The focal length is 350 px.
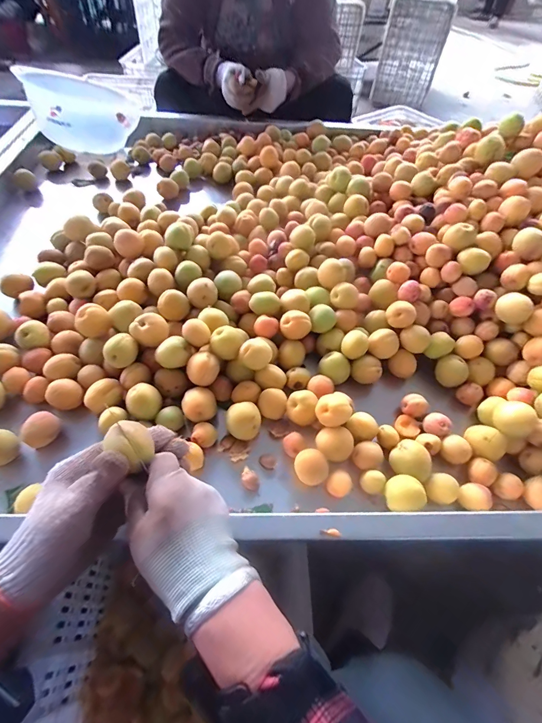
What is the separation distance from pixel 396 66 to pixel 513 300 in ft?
7.45

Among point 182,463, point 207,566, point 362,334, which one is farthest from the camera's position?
point 362,334

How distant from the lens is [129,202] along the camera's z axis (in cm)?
72.9

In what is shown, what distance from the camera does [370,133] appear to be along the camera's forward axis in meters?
0.96

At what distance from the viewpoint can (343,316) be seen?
21.33 inches

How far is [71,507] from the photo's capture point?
26.5 cm

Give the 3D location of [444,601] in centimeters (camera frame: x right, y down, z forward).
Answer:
(37.0, 51.1, 73.8)

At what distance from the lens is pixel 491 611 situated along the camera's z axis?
727mm

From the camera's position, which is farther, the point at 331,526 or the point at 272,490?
the point at 272,490

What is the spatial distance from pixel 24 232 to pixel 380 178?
2.564 ft

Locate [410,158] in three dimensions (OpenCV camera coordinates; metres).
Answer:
(0.328, -0.478, 0.816)

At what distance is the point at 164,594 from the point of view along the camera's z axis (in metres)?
0.25

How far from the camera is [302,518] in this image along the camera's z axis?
36.4 cm

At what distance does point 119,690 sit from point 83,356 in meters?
0.53

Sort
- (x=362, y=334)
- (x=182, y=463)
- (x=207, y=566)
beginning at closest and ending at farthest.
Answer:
(x=207, y=566) → (x=182, y=463) → (x=362, y=334)

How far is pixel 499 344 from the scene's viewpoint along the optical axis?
51.8cm

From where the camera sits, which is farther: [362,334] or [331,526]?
[362,334]

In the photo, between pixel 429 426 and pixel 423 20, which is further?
pixel 423 20

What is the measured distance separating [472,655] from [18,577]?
717mm

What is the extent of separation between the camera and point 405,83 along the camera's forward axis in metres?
2.09

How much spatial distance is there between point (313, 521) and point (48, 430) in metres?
0.35

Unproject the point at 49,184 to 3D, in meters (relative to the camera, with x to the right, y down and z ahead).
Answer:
(-0.544, -0.433, 0.850)

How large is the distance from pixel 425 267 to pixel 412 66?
2197mm
